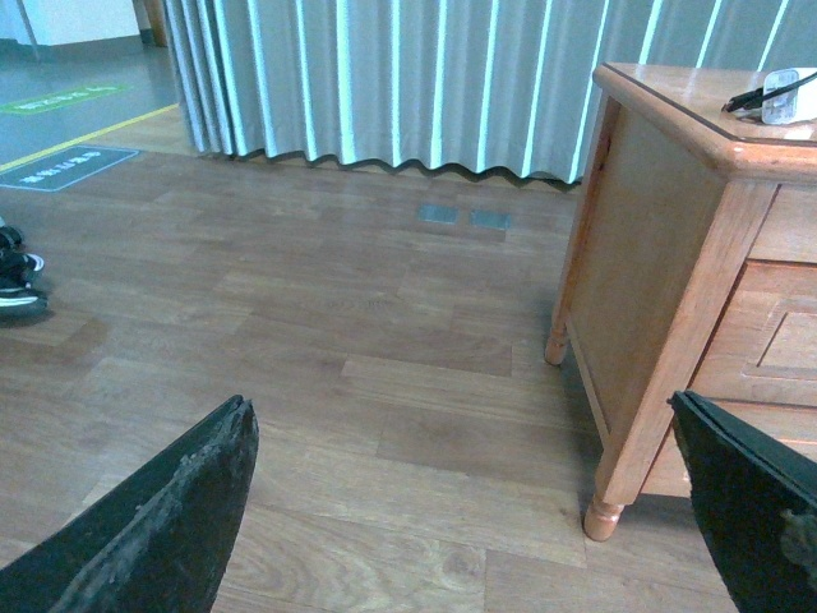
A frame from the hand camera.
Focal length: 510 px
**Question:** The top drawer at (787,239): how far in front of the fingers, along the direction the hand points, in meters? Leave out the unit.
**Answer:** 0.304

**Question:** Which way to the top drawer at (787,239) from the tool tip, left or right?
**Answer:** right

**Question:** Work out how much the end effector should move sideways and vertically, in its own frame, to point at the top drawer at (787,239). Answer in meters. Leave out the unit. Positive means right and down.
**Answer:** 0.298, 0.086

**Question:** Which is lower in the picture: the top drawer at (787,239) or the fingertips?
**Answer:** the fingertips

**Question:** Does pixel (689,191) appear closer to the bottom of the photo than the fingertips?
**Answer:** no

